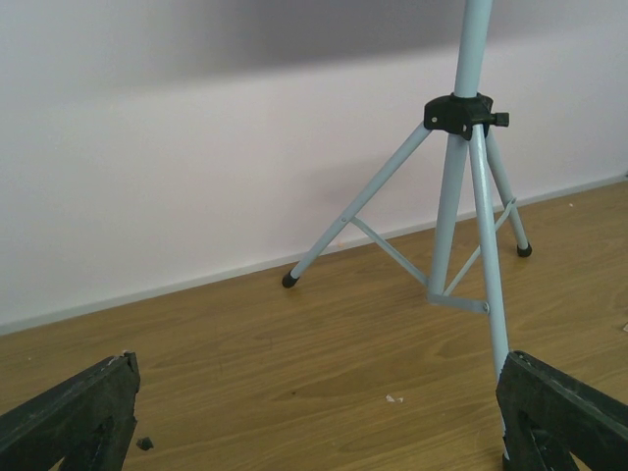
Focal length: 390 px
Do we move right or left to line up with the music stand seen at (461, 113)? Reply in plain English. Right!
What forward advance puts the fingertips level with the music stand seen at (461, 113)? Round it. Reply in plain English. 26 cm forward.
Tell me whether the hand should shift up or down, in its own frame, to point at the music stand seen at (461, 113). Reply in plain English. You'd move up.
